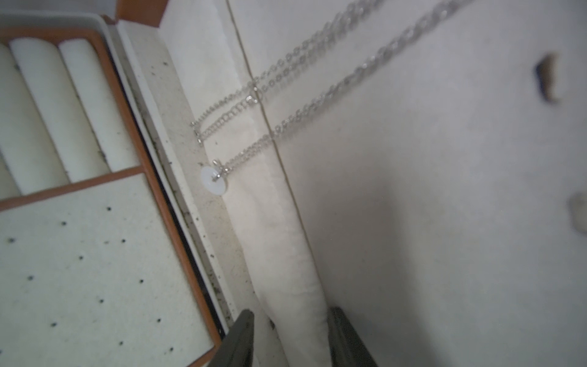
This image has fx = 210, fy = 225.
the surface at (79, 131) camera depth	88 millimeters
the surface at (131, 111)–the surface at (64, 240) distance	58 millimeters
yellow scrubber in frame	Nope
